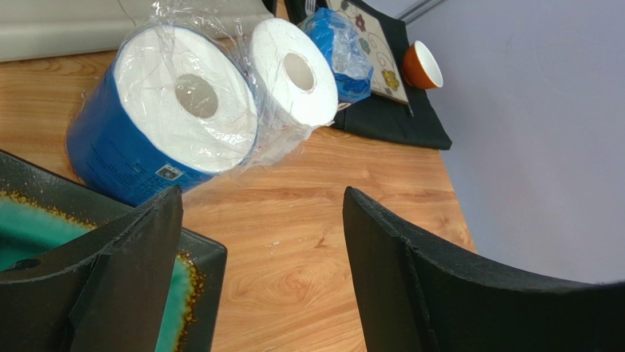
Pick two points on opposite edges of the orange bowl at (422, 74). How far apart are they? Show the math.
Physical size ≈ 9.9 cm
Opposite edges: (409, 48), (429, 88)
Apparent size = √((429 − 409)² + (88 − 48)²) = 45 px
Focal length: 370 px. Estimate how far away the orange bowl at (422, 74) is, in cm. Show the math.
Distance from the camera = focal length × physical size / apparent size = 370 × 9.9 / 45 = 81.4 cm
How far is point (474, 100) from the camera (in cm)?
82.9
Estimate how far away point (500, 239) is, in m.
0.75
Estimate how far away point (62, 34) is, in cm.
28.6
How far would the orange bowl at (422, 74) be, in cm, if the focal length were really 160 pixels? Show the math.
Distance from the camera = focal length × physical size / apparent size = 160 × 9.9 / 45 = 35.2 cm
